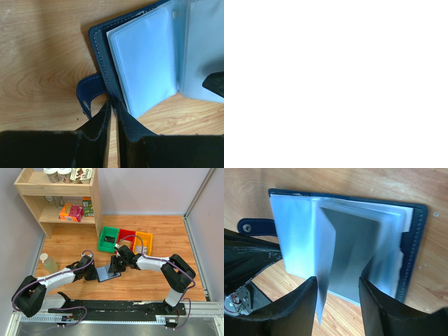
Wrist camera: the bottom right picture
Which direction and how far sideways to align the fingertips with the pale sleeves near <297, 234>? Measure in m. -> 0.038 left
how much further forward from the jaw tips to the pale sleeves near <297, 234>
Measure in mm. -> 51
